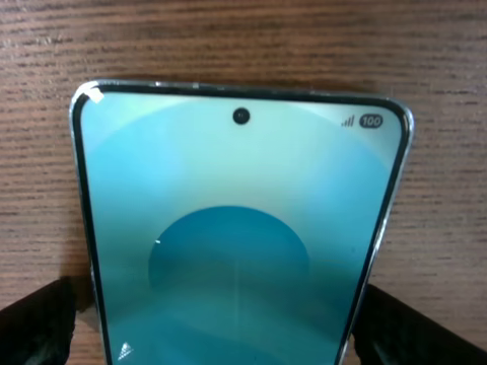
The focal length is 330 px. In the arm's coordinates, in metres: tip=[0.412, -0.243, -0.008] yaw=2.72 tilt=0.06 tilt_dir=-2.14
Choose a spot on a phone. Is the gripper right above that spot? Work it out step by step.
Phone: at (238, 176)
Spot straight below the gripper: (214, 299)
Offset right in the picture ≈ 0.004 m
Offset up in the picture ≈ 0.041 m
Picture right, in the arm's axes = (cos(yaw), sin(yaw)) = (cos(2.72), sin(2.72)) = (-0.912, 0.409)
Picture up, in the arm's axes = (-sin(yaw), cos(yaw)) = (-0.409, -0.912)
Move = offset right × picture right + offset up × picture up = 0.004 × (-0.912, 0.409) + 0.041 × (-0.409, -0.912) = (-0.020, -0.036) m
Goal = tip + move = (0.412, -0.243) + (-0.020, -0.036) = (0.392, -0.279) m
Distance to move = √((-0.020)² + (-0.036)²) = 0.041 m
Lined up (within 0.02 m)? 0.041 ≥ 0.02, so no
